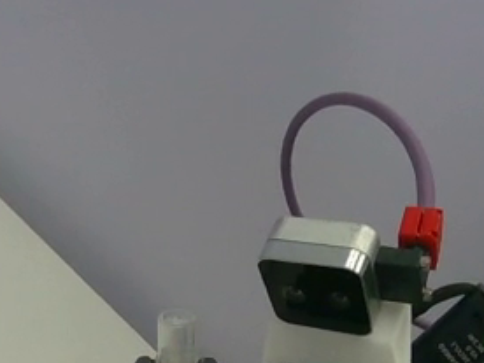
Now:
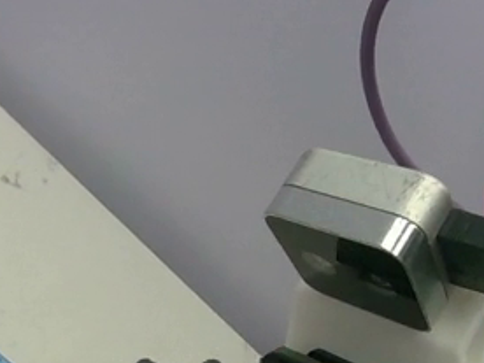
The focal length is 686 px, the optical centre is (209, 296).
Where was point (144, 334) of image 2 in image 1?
[63, 347]
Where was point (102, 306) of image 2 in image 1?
[21, 317]
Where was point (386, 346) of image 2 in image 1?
moved
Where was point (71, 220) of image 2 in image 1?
out of view
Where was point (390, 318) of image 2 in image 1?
moved
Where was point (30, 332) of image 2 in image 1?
out of view
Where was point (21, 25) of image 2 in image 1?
out of view
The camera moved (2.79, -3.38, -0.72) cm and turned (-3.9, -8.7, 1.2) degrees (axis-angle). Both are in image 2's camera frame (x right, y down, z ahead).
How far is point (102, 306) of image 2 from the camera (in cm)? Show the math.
Same point in image 1: (21, 317)
Lens distortion: small
Without the rotation = (21, 317) rotated by (3.9, 8.7, -1.2) degrees = (129, 273)
Parallax in y = 273 - 306 = -33 px
Pixels from centre = 273 - 296 = -23 px
Depth = (focal length · move down - pixels from centre · move ahead) / parallax = (686 · (-3.38) - (-23) · (-0.72)) / (-33) = (-2318.68 - 16.56) / (-33) = -2335.24 / (-33) = 70.8 cm
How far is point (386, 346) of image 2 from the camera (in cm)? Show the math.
Same point in image 1: it moved, so can't triangulate
Depth ≈ 18.9 cm
